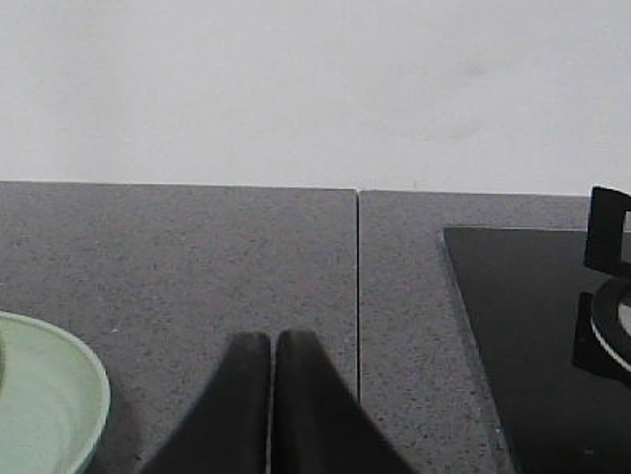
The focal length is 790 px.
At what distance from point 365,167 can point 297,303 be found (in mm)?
243

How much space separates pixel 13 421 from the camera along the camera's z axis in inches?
12.79

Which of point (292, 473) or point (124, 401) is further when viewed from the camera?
point (124, 401)

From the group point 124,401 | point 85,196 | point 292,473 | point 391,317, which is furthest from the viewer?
point 85,196

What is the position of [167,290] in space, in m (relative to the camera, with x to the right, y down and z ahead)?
(-0.086, 0.032, 0.462)

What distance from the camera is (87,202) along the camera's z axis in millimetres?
604

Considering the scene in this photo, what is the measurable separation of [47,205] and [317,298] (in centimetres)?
25.3

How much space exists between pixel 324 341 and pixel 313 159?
28.5cm

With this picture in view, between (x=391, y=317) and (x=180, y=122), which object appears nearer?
(x=391, y=317)

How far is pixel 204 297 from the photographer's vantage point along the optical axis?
45.6 centimetres

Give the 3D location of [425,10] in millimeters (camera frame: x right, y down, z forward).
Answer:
(87, -179, 624)

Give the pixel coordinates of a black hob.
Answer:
[564, 378]

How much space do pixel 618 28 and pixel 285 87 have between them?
26.3 centimetres

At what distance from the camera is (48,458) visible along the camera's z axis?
12.16 inches

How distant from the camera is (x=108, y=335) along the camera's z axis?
41.4 centimetres

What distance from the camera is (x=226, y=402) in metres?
0.094

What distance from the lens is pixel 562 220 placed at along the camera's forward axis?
0.589 metres

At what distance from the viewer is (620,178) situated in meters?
0.665
